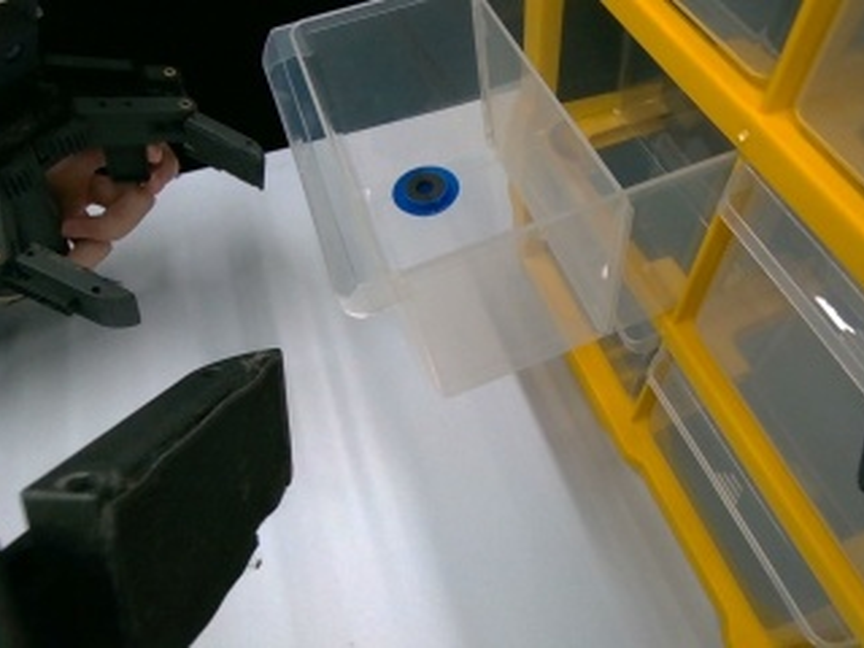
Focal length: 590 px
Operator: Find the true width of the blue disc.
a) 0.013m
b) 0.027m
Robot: b)
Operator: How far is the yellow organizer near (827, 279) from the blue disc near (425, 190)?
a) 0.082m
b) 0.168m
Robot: b)
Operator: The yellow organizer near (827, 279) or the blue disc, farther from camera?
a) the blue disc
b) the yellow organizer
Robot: a)
